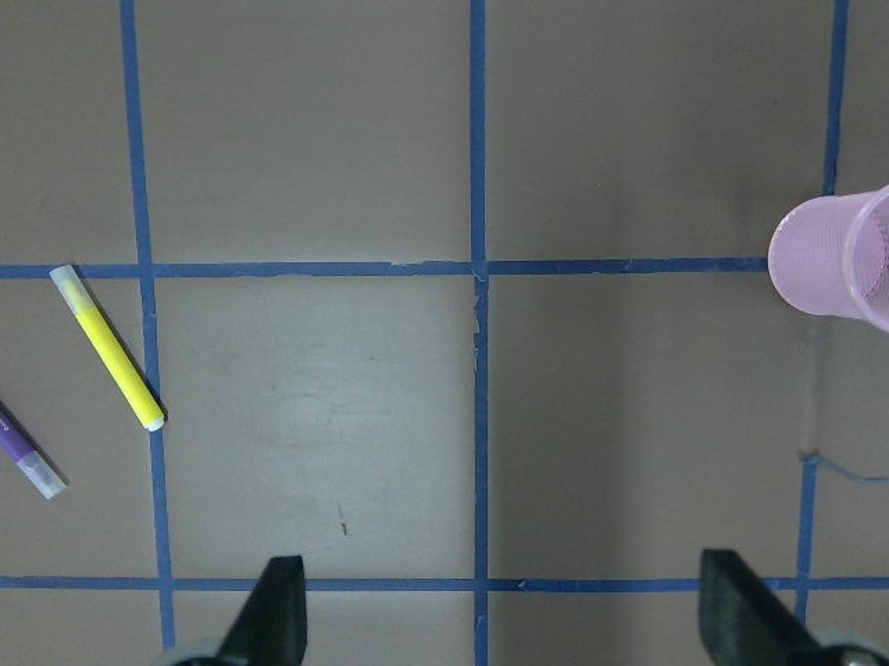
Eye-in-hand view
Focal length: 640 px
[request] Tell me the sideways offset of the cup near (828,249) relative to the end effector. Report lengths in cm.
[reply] 21 cm right
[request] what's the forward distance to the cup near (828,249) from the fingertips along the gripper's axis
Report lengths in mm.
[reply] 228 mm
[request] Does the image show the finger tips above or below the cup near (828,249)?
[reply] below
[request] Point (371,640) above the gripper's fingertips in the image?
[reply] no
